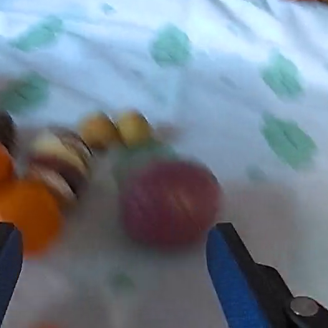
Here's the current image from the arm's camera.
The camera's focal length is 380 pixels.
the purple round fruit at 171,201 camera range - 17 centimetres
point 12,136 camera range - 24 centimetres
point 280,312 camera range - 8 centimetres
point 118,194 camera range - 23 centimetres
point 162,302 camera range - 18 centimetres
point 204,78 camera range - 36 centimetres
